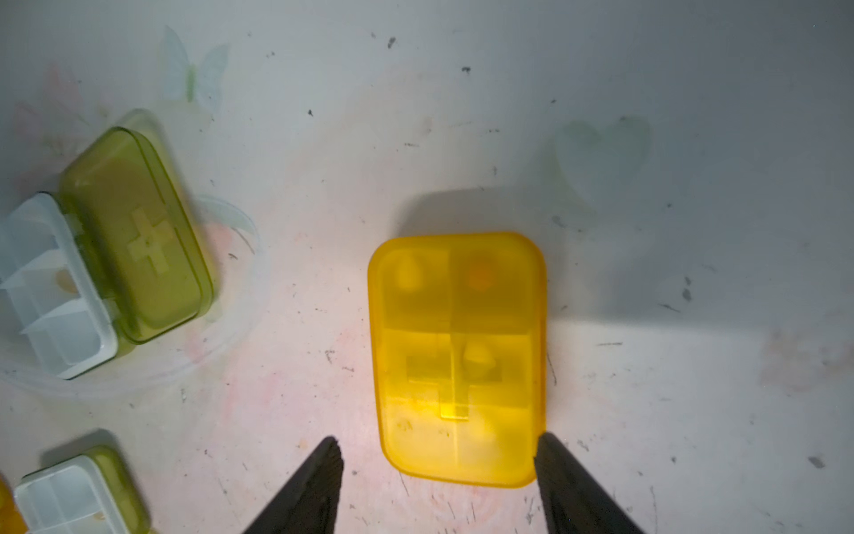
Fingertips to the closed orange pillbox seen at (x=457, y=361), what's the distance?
I'd put it at 3 centimetres.
